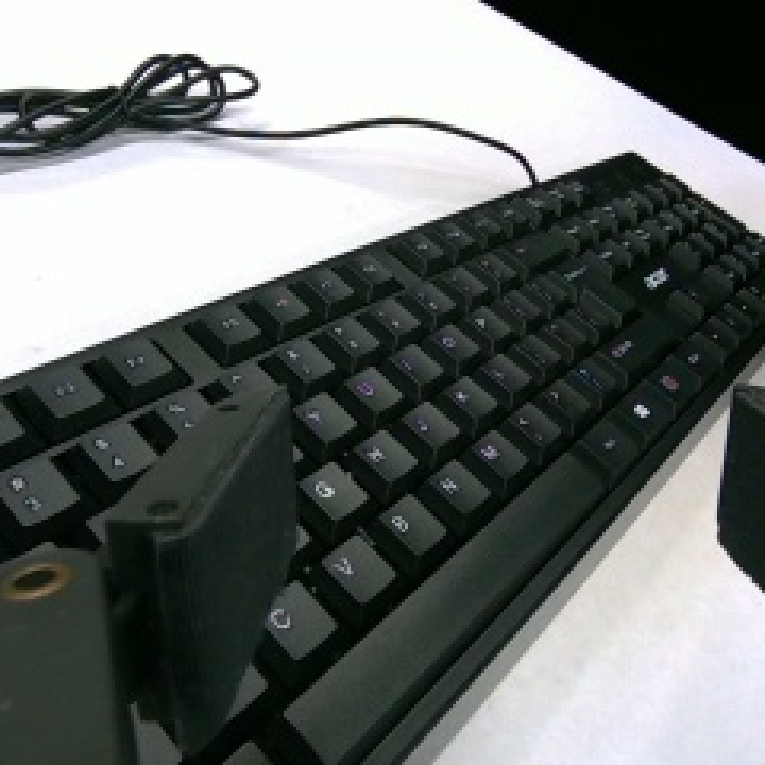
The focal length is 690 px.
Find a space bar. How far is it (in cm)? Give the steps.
Pixel: (374, 683)
Endpoints: (419, 591), (466, 638)
Size in the image = √((466 − 419)² + (638 − 591)²) = 66 px
Physical size ≈ 1.5 cm
Distance = focal length × physical size ÷ size in the image = 690 × 1.5 ÷ 66 = 15.7 cm
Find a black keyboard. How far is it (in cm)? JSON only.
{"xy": [505, 352], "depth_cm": 23.3}
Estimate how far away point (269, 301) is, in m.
0.210
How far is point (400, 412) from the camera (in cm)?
20.2
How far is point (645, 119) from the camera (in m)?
0.505
